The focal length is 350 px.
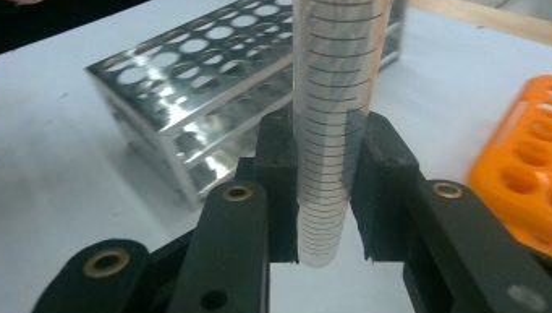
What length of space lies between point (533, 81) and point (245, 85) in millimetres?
188

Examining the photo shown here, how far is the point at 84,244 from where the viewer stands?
23.4 centimetres

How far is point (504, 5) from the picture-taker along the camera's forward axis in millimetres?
1779

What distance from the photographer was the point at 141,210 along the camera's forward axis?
0.248 meters

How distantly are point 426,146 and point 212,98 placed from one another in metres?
0.159

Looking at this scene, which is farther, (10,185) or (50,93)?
(50,93)

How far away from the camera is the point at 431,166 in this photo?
242mm

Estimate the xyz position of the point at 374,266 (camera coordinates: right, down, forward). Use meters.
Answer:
(0.056, 0.062, 0.198)

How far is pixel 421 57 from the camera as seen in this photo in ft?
1.101

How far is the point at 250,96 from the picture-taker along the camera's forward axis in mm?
244

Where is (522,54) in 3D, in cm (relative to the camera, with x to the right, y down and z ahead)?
(23.8, -9.9, 32.2)

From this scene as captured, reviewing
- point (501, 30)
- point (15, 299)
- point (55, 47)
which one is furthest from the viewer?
point (55, 47)

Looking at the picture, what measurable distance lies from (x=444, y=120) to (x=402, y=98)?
1.63 inches

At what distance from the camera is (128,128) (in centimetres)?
25.0

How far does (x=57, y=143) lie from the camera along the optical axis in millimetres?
309

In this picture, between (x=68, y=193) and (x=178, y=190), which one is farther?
(x=68, y=193)

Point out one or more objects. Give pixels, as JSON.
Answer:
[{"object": "tube", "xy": [340, 101]}]

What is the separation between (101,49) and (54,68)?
5.4 cm
